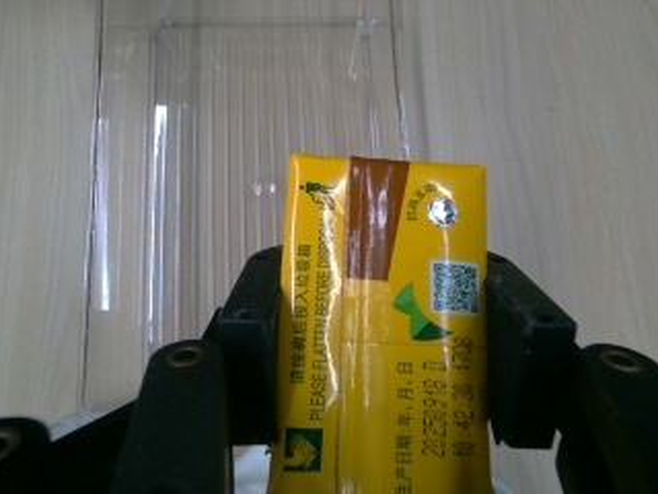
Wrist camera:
Range to the surface at x=132, y=217?
[A] 3.8 centimeters
[B] 7.4 centimeters
[C] 28.7 centimeters
[D] 14.6 centimeters
[C] 28.7 centimeters

Note to self: check how much farther the surface at x=56, y=394 is from the camera than the surface at x=484, y=293.
[A] 19.2 centimeters
[B] 36.9 centimeters
[A] 19.2 centimeters

What's the distance between the surface at x=66, y=313 and the surface at x=56, y=394?
[A] 4.7 centimeters
[B] 7.4 centimeters
[A] 4.7 centimeters

Report the depth value at the surface at x=179, y=318.
[A] 13.5 centimeters
[B] 19.3 centimeters
[C] 27.7 centimeters
[D] 39.7 centimeters
[C] 27.7 centimeters

What's the range from the camera to the surface at x=66, y=313?
[A] 57.2 centimeters
[B] 27.3 centimeters
[B] 27.3 centimeters

